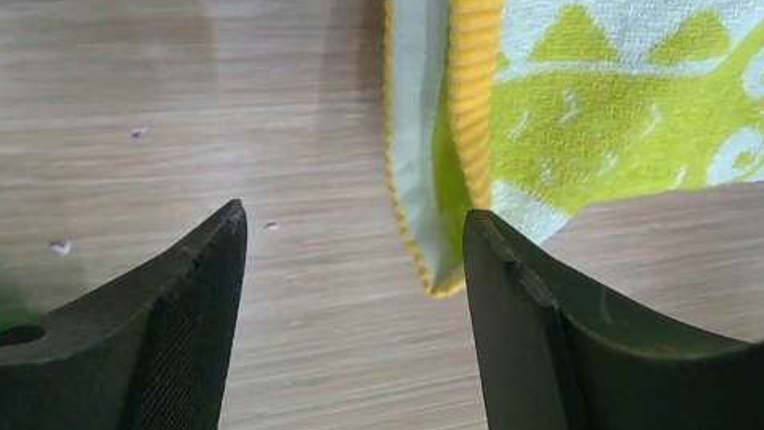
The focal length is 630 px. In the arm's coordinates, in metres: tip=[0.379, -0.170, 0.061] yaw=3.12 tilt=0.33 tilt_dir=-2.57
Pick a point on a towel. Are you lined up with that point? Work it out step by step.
Towel: pixel (666, 26)
Where the gripper would land: (316, 97)
Gap right in the picture ≈ 0.090 m
Gap up in the picture ≈ 0.026 m
Picture right, in the arm's axes = (cos(yaw), sin(yaw)) = (cos(3.12), sin(3.12)) = (-1.000, 0.022)
Picture up, in the arm's axes = (-sin(yaw), cos(yaw)) = (-0.022, -1.000)
Move = gap right × picture right + gap up × picture up = 0.090 × (-1.000, 0.022) + 0.026 × (-0.022, -1.000) = (-0.091, -0.024) m
New position = tip + move = (0.379, -0.170) + (-0.091, -0.024) = (0.288, -0.194) m
Length of the move = √((-0.091)² + (-0.024)²) = 0.094 m
Lined up (within 0.02 m)? 0.094 ≥ 0.02, so no
